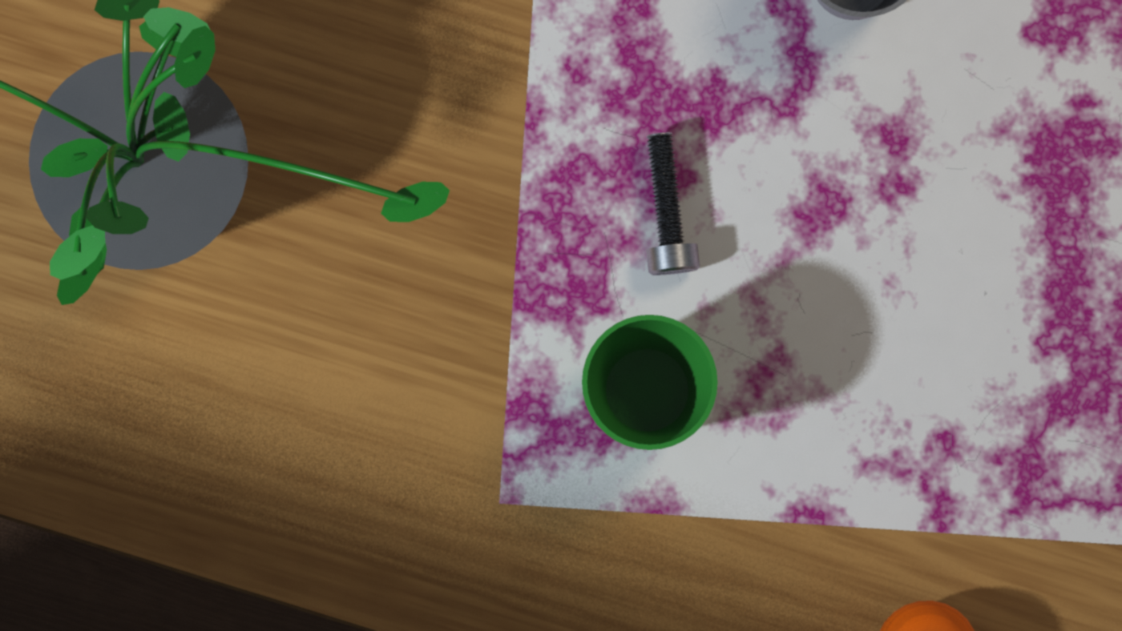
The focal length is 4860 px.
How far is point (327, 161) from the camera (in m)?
2.865
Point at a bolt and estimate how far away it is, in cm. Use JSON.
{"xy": [667, 213], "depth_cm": 284.1}
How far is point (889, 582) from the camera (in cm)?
284.7
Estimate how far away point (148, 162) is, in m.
2.752
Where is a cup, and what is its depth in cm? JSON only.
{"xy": [649, 382], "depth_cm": 285.1}
